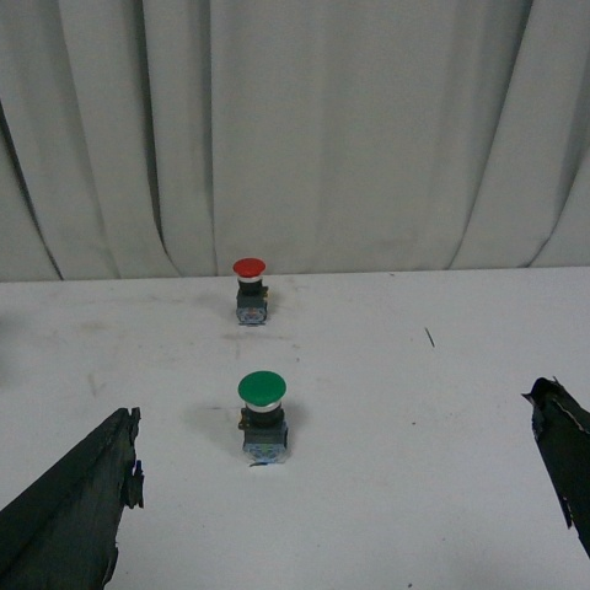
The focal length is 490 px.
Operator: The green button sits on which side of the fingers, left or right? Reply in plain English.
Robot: To bring the tool in line with the green button, nudge it left.
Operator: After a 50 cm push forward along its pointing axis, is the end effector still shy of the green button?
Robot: No
